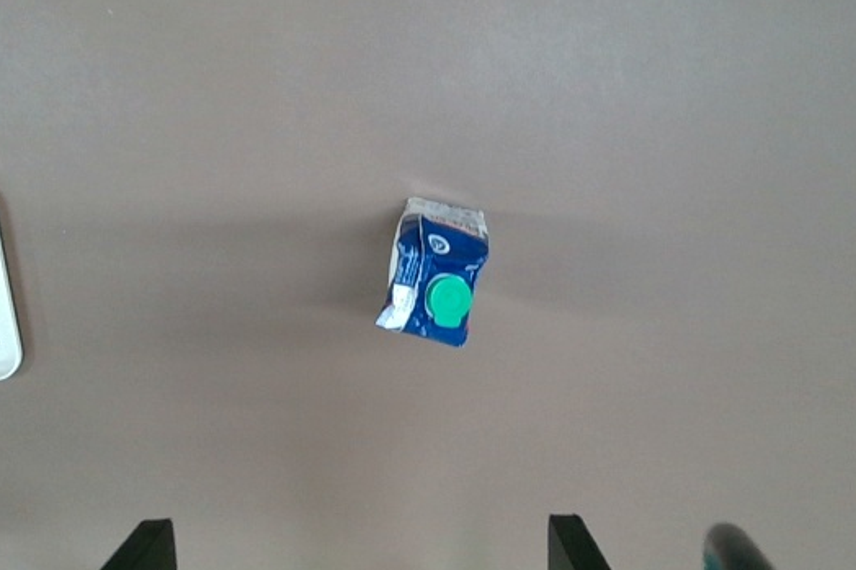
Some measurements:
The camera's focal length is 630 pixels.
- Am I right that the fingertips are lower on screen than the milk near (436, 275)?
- Yes.
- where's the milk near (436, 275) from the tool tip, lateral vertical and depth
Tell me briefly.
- Approximately 36 mm to the right, 42 mm up and 287 mm forward.
